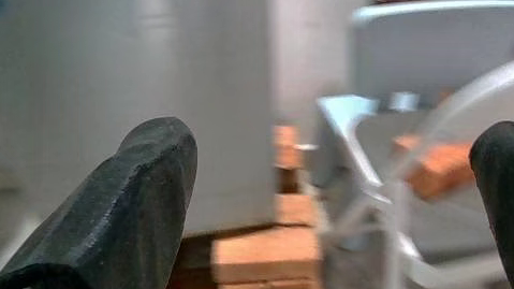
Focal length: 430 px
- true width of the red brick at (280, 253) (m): 0.09
